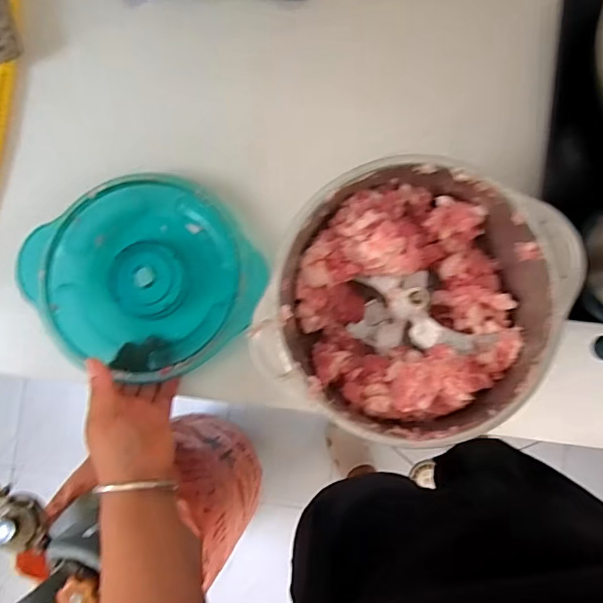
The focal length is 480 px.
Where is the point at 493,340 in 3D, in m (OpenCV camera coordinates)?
(0.159, 0.033, 0.387)

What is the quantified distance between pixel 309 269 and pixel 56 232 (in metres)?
0.28

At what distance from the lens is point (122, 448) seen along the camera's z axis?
41.5cm

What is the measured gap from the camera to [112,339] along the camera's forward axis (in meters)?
0.51

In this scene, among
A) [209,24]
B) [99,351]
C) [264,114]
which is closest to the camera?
[99,351]

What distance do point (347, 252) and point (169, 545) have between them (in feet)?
0.92

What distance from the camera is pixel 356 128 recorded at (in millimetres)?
618

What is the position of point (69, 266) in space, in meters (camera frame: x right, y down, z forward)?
(-0.241, -0.035, 0.510)

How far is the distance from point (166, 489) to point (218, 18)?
1.639 feet

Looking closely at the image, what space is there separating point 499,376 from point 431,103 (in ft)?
1.19

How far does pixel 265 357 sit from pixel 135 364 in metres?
0.21

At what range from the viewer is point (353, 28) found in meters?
0.56

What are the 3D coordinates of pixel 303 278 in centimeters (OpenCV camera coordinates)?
(0.2, -1.9, 40.8)

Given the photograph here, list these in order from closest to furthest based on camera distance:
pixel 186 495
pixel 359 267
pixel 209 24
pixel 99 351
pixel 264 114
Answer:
pixel 359 267 < pixel 99 351 < pixel 209 24 < pixel 264 114 < pixel 186 495

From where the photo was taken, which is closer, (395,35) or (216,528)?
(395,35)

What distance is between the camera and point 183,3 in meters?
0.54

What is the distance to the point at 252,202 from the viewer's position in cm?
68.5

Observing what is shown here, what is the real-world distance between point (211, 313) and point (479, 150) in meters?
0.38

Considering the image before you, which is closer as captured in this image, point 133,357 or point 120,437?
point 120,437

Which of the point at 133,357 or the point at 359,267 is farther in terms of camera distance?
the point at 133,357

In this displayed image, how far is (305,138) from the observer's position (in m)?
0.63

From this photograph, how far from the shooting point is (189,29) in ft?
1.82

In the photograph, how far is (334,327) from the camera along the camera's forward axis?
46.3 centimetres
